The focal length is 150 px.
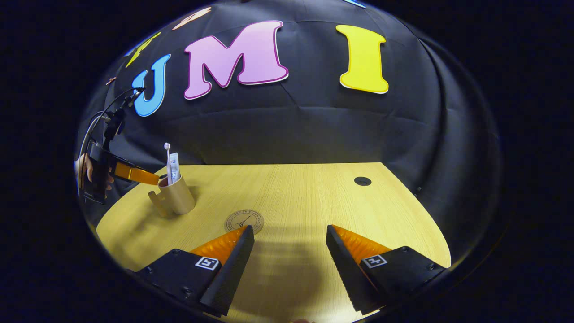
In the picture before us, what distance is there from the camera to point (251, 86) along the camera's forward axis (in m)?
0.358

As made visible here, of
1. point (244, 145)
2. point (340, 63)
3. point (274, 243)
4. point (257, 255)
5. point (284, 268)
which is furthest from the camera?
point (244, 145)

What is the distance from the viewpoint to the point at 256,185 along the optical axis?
44.1 centimetres

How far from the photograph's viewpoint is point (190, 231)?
0.811 ft

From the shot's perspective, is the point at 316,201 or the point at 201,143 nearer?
the point at 316,201

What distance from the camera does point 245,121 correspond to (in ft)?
1.446

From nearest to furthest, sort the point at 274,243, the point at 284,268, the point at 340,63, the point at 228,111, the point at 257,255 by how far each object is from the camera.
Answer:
the point at 284,268 < the point at 257,255 < the point at 274,243 < the point at 340,63 < the point at 228,111

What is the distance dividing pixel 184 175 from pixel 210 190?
0.250 metres

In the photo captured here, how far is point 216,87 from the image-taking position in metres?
0.354

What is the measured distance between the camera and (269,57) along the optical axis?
29.7 cm

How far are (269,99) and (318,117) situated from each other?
6.31 inches

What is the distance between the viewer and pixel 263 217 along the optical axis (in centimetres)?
30.5

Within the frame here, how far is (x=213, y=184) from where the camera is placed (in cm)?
45.3

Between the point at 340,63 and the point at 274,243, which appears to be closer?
the point at 274,243

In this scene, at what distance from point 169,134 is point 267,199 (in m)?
0.558

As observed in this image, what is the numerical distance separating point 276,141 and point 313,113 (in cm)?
16.9

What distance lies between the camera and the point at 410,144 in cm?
40.2

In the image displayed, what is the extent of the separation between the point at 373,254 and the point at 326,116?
42.2 centimetres

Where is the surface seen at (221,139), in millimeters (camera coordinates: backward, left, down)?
(-495, 250, -112)

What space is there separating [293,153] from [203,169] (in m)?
0.414

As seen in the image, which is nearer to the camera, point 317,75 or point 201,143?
point 317,75

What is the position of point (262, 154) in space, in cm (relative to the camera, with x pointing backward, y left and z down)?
(-53.9, 9.5, -4.5)

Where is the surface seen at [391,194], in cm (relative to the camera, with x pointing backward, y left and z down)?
(-31.8, -28.8, 9.2)
